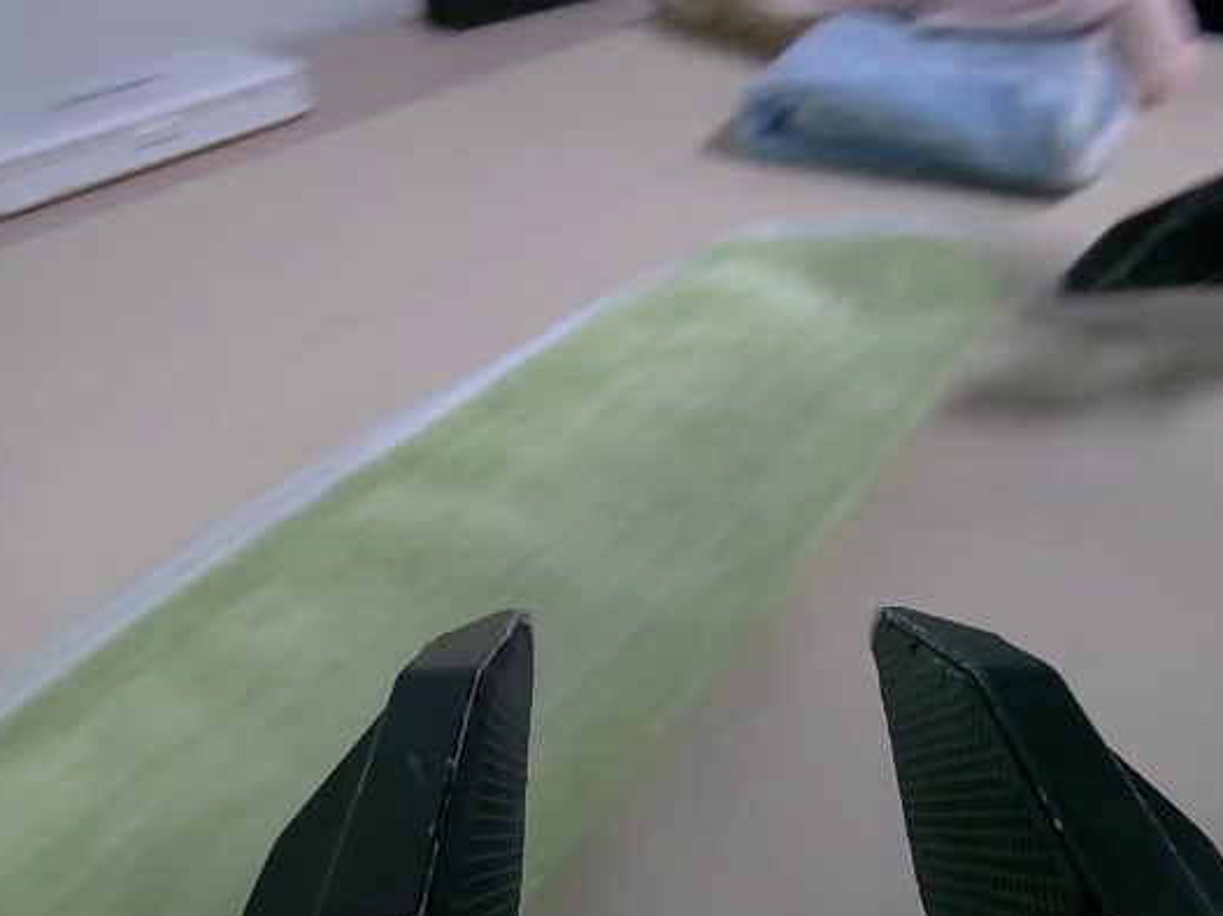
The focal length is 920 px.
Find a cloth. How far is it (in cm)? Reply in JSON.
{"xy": [875, 91], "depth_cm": 41.1}
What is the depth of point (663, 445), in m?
0.251
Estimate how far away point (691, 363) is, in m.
0.282
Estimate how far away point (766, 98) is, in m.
0.433
